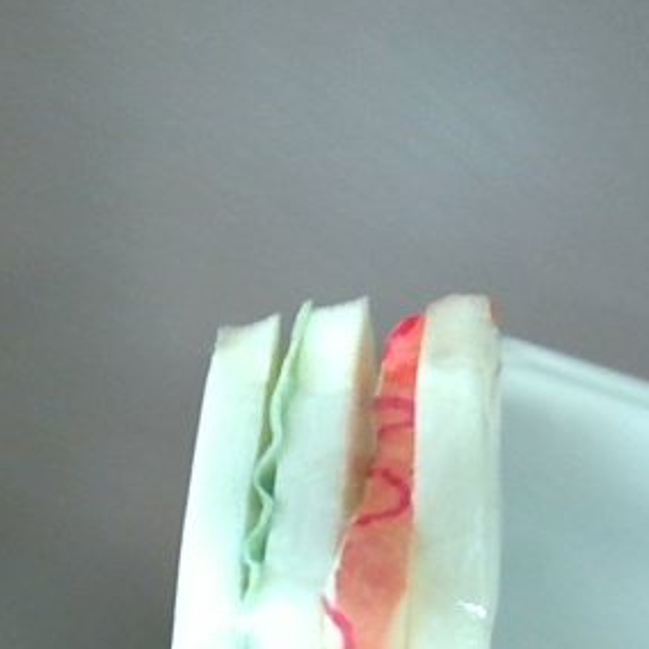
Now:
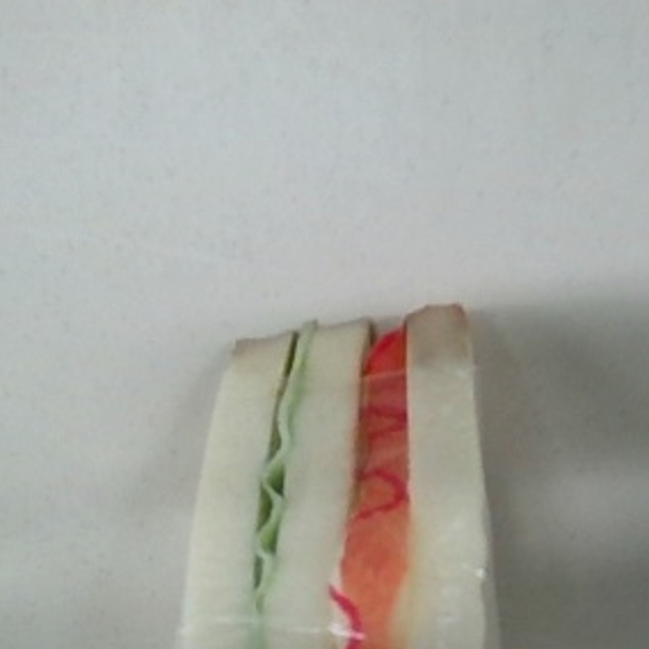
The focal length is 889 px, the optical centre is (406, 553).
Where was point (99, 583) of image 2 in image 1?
out of view
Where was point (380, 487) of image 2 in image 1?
moved
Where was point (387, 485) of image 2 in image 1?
moved
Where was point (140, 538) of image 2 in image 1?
out of view
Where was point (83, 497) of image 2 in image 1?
out of view
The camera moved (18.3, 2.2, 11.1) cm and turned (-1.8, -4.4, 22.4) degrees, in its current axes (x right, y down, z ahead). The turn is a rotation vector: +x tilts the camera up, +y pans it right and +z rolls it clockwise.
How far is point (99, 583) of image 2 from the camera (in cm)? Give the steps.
In image 1: out of view, so can't triangulate
Depth by eye ≈ 19.3 cm
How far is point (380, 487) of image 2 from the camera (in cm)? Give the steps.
In image 1: it moved, so can't triangulate
Depth by eye ≈ 14.2 cm
